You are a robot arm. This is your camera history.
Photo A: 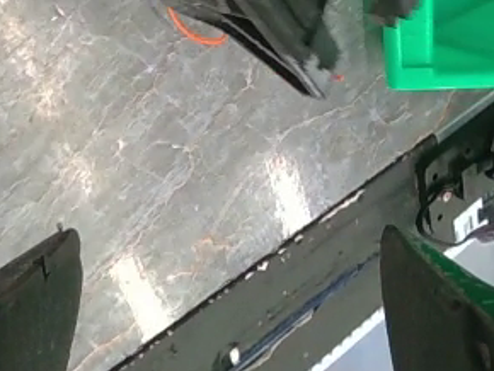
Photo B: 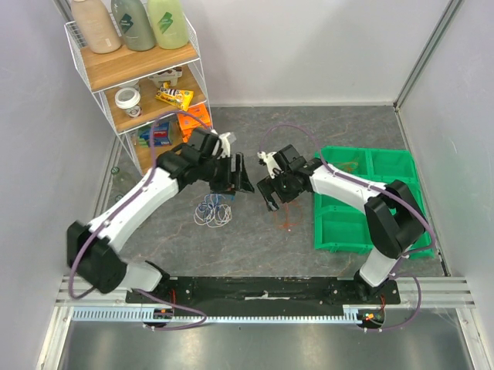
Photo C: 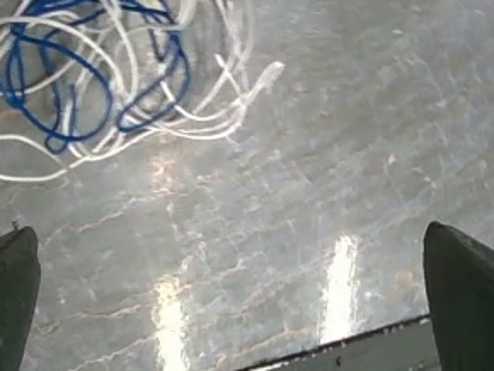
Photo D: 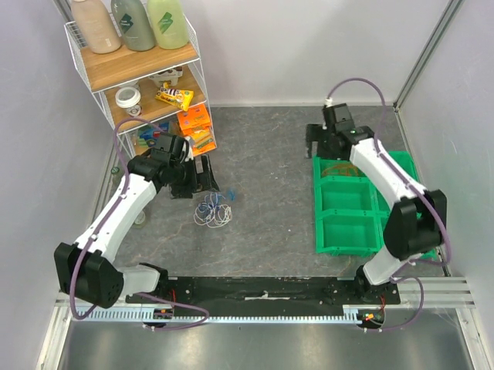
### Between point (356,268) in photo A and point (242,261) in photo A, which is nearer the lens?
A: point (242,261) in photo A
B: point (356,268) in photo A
A

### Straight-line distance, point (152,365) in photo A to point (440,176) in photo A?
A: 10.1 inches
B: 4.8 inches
A

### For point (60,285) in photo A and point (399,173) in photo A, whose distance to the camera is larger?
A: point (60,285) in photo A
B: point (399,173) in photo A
B

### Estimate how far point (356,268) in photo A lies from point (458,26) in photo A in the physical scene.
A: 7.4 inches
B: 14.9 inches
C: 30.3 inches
A

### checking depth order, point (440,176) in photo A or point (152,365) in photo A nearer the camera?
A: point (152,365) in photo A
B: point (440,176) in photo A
A

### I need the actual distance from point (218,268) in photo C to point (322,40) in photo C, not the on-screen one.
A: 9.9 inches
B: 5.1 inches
B

